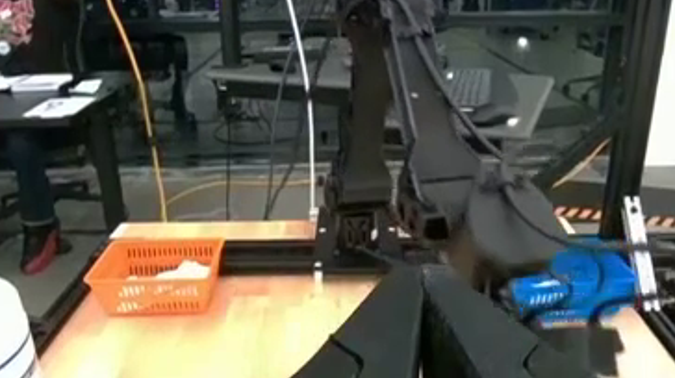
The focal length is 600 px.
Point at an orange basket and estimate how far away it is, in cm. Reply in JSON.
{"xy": [130, 291], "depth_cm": 74.6}
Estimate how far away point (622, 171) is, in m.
0.777
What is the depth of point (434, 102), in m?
0.514
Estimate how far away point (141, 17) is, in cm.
323.6
